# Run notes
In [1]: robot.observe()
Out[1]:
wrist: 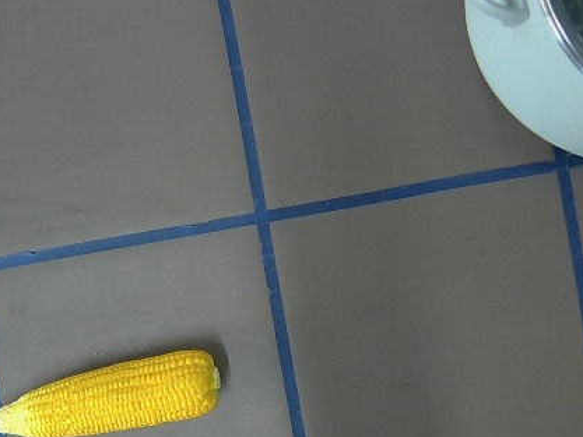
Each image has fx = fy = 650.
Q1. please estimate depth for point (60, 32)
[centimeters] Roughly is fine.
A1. 51

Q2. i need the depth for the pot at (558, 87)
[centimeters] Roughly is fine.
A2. 42

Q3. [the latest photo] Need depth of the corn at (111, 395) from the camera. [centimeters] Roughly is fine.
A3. 47

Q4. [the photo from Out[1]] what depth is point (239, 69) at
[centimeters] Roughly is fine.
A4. 52

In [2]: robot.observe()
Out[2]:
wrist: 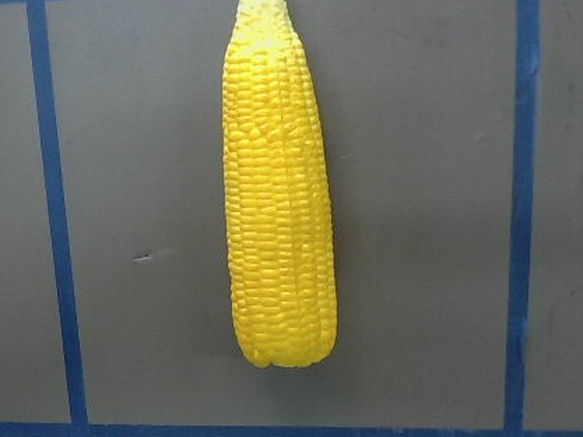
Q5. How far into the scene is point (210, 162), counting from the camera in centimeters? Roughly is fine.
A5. 33

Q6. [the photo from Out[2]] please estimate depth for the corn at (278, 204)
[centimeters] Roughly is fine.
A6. 29

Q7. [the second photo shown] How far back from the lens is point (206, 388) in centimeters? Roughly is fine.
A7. 35

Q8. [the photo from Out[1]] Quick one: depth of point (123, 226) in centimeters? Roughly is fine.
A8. 51

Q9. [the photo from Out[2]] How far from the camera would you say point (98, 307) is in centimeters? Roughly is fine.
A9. 35

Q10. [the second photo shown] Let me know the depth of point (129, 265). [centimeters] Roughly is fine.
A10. 34

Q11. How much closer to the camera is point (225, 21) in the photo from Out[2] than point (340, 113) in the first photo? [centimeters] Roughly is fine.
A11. 20

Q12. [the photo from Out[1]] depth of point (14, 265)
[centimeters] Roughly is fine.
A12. 51

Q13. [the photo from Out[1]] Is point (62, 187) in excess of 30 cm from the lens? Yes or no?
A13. Yes

